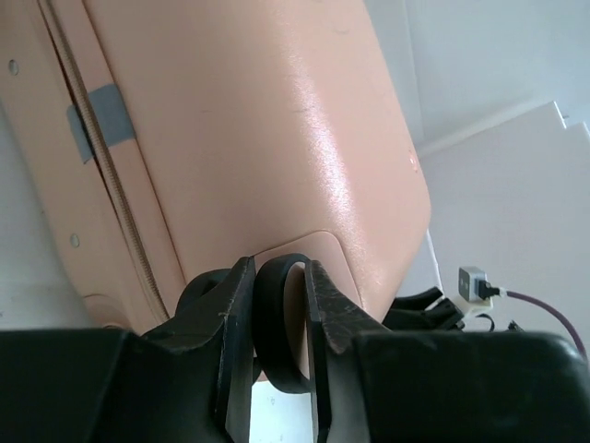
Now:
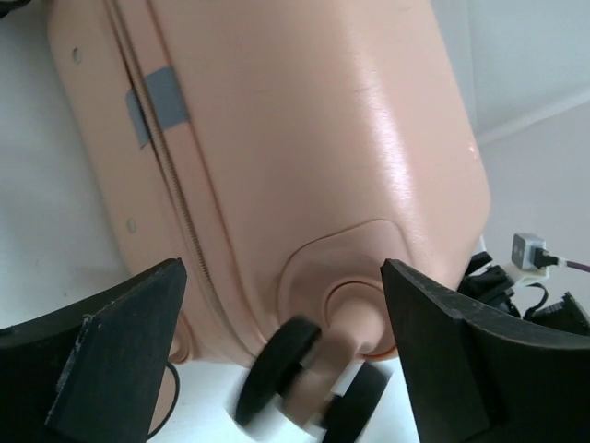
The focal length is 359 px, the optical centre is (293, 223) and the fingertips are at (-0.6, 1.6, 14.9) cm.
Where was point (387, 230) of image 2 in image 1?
[327, 240]
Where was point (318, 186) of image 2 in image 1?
[262, 202]
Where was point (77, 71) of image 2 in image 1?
[14, 84]
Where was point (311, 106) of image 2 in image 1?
[254, 125]
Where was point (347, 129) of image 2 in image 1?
[288, 147]
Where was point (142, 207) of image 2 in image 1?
[86, 222]
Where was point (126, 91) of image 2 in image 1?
[67, 107]
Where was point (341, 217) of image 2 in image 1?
[285, 229]
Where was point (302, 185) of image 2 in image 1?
[247, 201]
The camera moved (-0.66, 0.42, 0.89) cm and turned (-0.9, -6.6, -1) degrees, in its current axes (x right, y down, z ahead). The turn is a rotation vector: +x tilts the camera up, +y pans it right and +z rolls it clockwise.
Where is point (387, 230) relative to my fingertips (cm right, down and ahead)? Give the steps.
Same point in image 1: (327, 240)
Lens distortion: small
Without the rotation = (327, 240) rotated by (0.9, 6.6, 1) degrees = (369, 236)
Disparity in x = 369 - 387 = -18 px
Pixels from centre = 369 - 293 = 76 px
Depth = (focal length * move right - pixels from centre * move ahead) / disparity = (359 * (-0.66) - 76 * 0.89) / (-18) = (-236.94 - 67.64) / (-18) = -304.58 / (-18) = 16.9 cm
Right of the camera = (x - centre x) * depth / focal length = (387 - 293) * 16.9 / 359 = 4.4 cm
Down from the camera = (y - centre y) * depth / focal length = (230 - 223) * 16.9 / 359 = 0.3 cm
From the fingertips = (right, down, depth) - fingertips = (4.4, 0.3, 16.9) - (-0.6, 1.6, 14.9) = (5.0, -1.3, 2.0) cm
Between the fingers? no
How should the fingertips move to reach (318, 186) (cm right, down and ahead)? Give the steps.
Same point in image 1: (262, 202)
Lens distortion: small
Without the rotation = (262, 202) rotated by (0.9, 6.6, 1) degrees = (304, 196)
Disparity in x = 304 - 318 = -14 px
Pixels from centre = 304 - 293 = 11 px
Depth = (focal length * move right - pixels from centre * move ahead) / disparity = (359 * (-0.66) - 11 * 0.89) / (-14) = (-236.94 - 9.79) / (-14) = -246.73 / (-14) = 17.6 cm
Right of the camera = (x - centre x) * depth / focal length = (318 - 293) * 17.6 / 359 = 1.2 cm
Down from the camera = (y - centre y) * depth / focal length = (186 - 223) * 17.6 / 359 = -1.8 cm
From the fingertips = (right, down, depth) - fingertips = (1.2, -1.8, 17.6) - (-0.6, 1.6, 14.9) = (1.8, -3.4, 2.7) cm
Between the fingers? no
